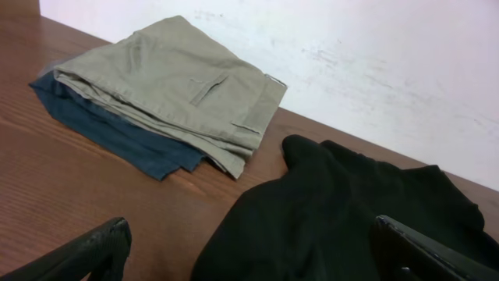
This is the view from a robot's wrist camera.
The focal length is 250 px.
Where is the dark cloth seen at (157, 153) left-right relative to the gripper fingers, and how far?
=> left: 11.8 centimeters
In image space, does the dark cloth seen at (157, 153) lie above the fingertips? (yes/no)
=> yes
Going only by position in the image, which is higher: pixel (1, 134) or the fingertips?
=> pixel (1, 134)
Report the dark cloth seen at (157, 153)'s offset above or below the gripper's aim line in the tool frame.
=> down: 8.2 centimeters
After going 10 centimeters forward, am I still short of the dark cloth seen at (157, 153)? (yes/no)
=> yes
